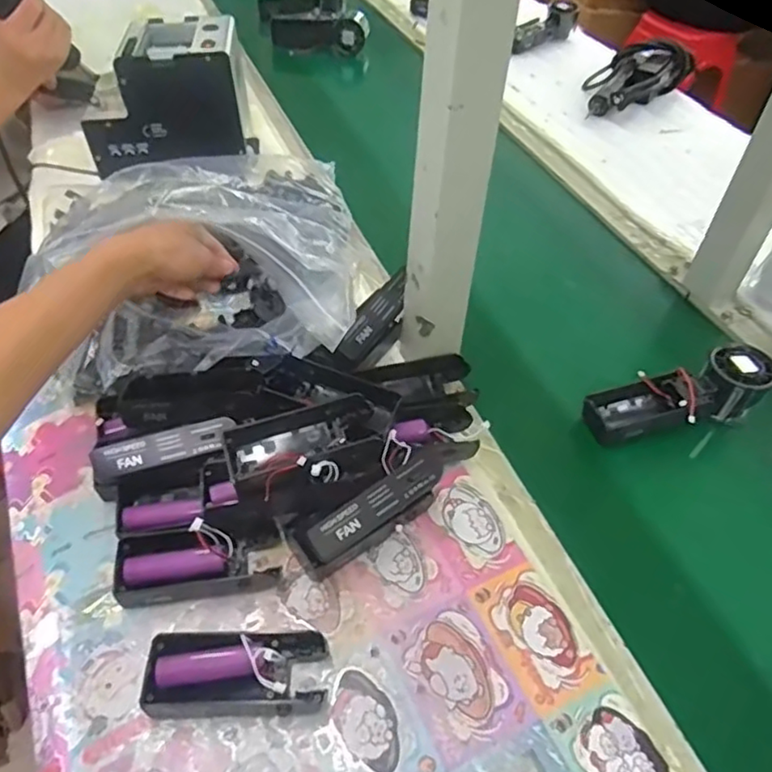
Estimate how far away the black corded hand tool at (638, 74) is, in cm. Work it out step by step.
Edges: (582, 90), (694, 59)
Actual span across the view ~ 17.9 cm
Apparent span = sqrt((694 - 582)**2 + (90 - 59)**2) = 116 px
Focal length ~ 640 px
Depth = focal length * actual span / apparent span = 640 * 17.9 / 116 = 98.8 cm
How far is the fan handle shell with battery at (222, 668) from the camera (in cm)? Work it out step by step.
Edges: (140, 694), (324, 688)
Actual span across the view ~ 11.5 cm
Apparent span = sqrt((324 - 140)**2 + (694 - 688)**2) = 184 px
Depth = focal length * actual span / apparent span = 640 * 11.5 / 184 = 40.0 cm
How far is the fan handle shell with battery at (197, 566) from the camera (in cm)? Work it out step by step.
Edges: (113, 590), (281, 567)
Actual span across the view ~ 11.8 cm
Apparent span = sqrt((281 - 113)**2 + (590 - 567)**2) = 170 px
Depth = focal length * actual span / apparent span = 640 * 11.8 / 170 = 44.4 cm
